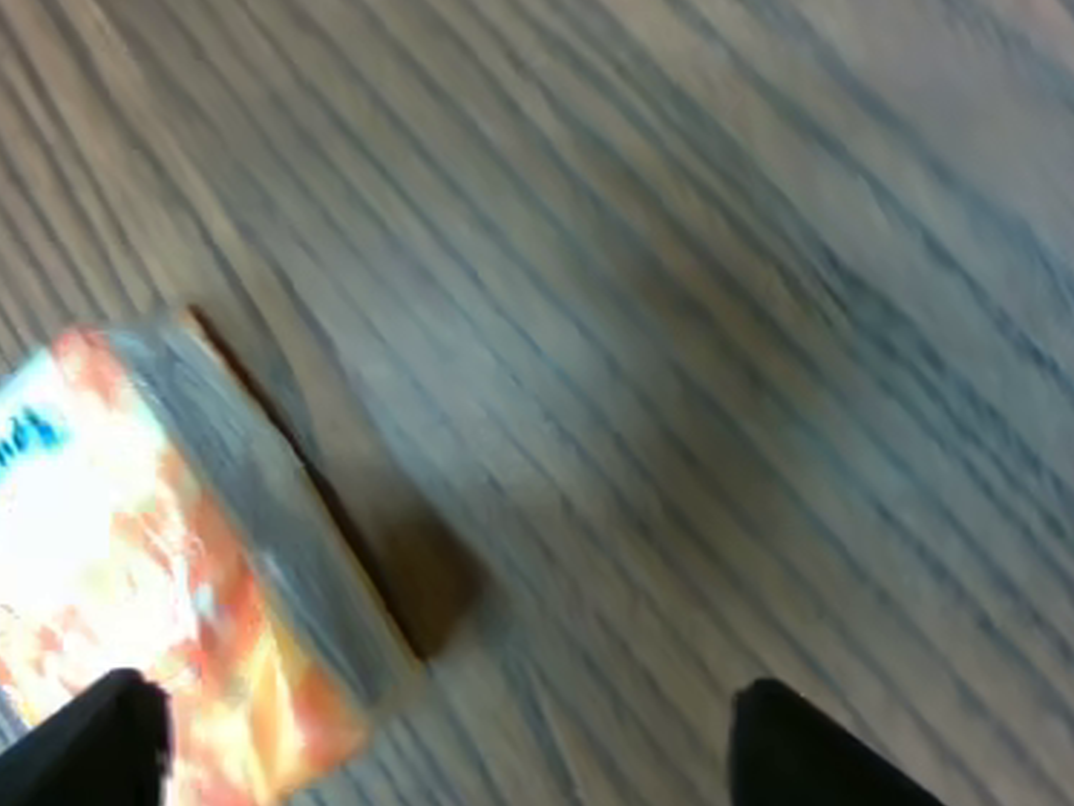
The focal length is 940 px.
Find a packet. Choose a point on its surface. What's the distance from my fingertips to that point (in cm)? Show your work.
Where the fingertips would meet: pixel (467, 724), depth ≈ 9.5 cm
Packet: pixel (110, 525), depth ≈ 13.2 cm
Ahead = object depth - fingertip depth = 13.2 - 9.5 = 3.7 cm
Right of the fingertips ≈ -5.0 cm
Down from the fingertips ≈ -1.5 cm
Total distance = √(ahead² + right² + down²) = √(3.7² + (-5.0)² + (-1.5)²) = 6.4 cm
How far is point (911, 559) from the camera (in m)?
0.141
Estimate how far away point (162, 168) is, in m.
0.159
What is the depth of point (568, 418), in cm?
14.9
